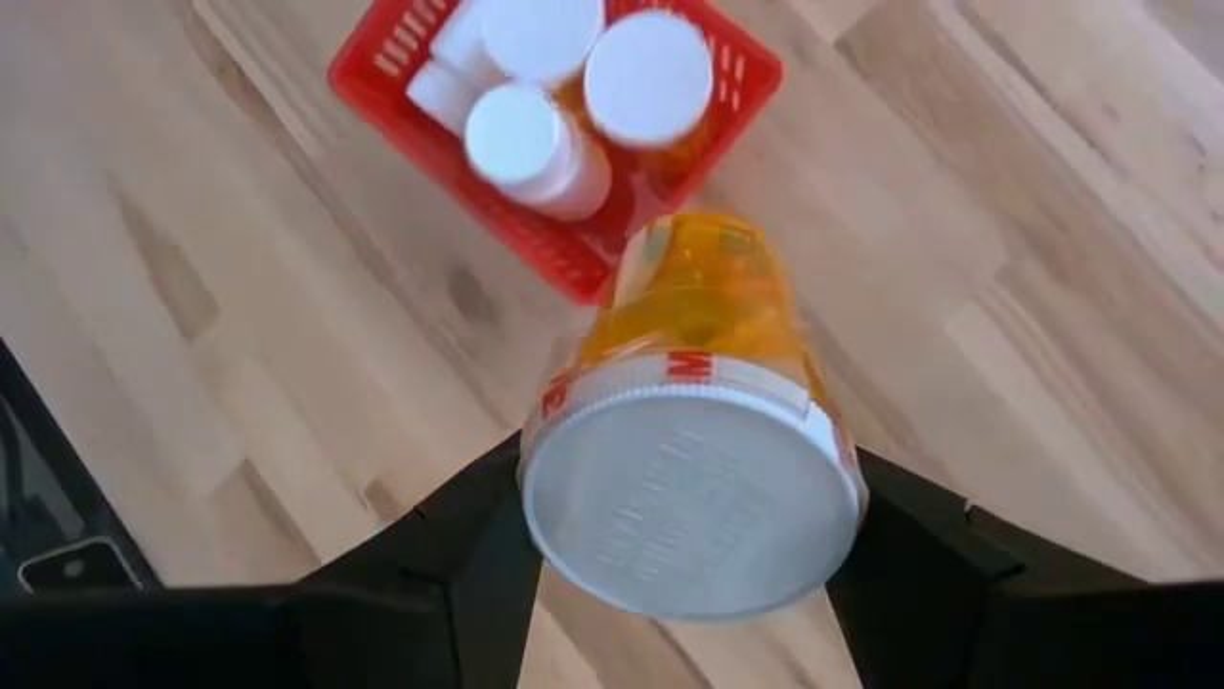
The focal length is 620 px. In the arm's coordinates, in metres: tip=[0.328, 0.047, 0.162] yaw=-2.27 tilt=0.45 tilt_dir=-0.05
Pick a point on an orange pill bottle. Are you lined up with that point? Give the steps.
Orange pill bottle: pixel (710, 307)
Going straight down, the gripper lands at: (681, 451)
Error right in the image ≈ 0.008 m
Error up in the image ≈ 0.025 m
Image right, in the arm's axes = (cos(yaw), sin(yaw)) = (cos(-2.27), sin(-2.27)) = (-0.644, -0.765)
Image up, in the arm's axes = (-sin(yaw), cos(yaw)) = (0.765, -0.644)
Move = error right × image right + error up × image up = 0.008 × (-0.644, -0.765) + 0.025 × (0.765, -0.644) = (0.014, -0.022) m
Target = tip + move = (0.328, 0.047) + (0.014, -0.022) = (0.342, 0.025) m
Distance to move = √(0.014² + (-0.022)²) = 0.026 m
Lined up (within 0.02 m)? 0.026 ≥ 0.02, so no
